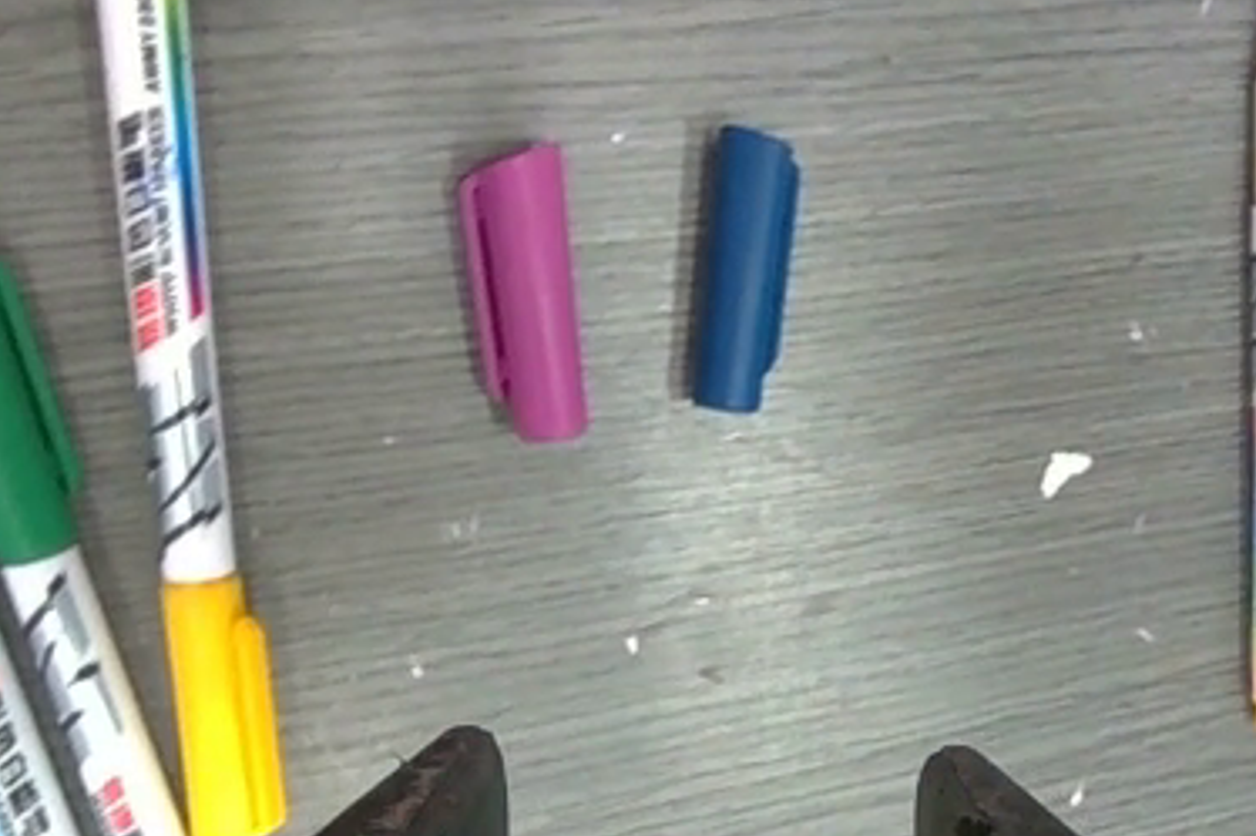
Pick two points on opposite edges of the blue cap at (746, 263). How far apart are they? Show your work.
Physical size ≈ 4.1 cm
Endpoints: (733, 412), (759, 131)
Apparent size = √((759 - 733)² + (412 - 131)²) = 282 px
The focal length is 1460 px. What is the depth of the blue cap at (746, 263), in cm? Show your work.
Depth = focal length × physical size / apparent size = 1460 × 4.1 / 282 = 21.2 cm
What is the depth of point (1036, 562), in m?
0.26
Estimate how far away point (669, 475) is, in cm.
22.9
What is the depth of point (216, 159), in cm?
19.6
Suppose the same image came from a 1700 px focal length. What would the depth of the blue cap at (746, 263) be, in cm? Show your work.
Depth = focal length × physical size / apparent size = 1700 × 4.1 / 282 = 24.7 cm
